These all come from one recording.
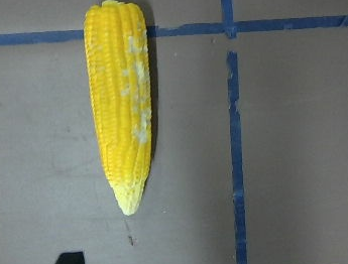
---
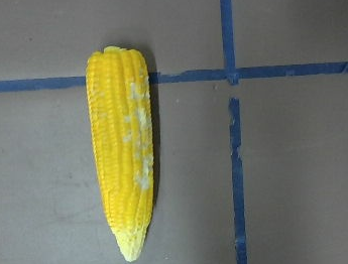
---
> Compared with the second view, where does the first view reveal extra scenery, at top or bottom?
Bottom
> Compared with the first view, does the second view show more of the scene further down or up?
Up
